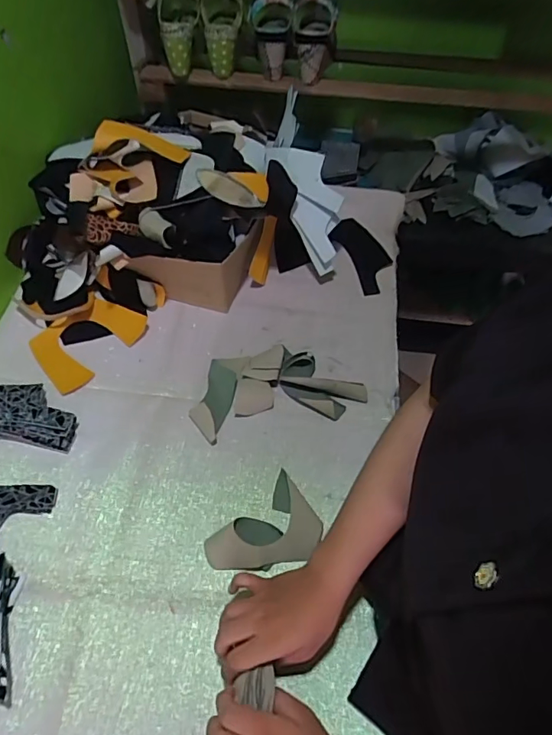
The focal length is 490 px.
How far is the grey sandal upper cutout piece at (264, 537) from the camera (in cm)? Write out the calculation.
Endpoints: (214, 569), (299, 490)
Real size ≈ 13.4 cm
Apparent size = √((299 − 214)² + (569 − 490)²) = 116 px
Distance from the camera = focal length × real size ÷ apparent size = 490 × 13.4 ÷ 116 = 56.6 cm
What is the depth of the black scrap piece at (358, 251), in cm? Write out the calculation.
Endpoints: (337, 224), (379, 292)
Real size ≈ 14.0 cm
Apparent size = √((379 − 337)² + (292 − 224)²) = 80 px
Distance from the camera = focal length × real size ÷ apparent size = 490 × 14.0 ÷ 80 = 85.8 cm
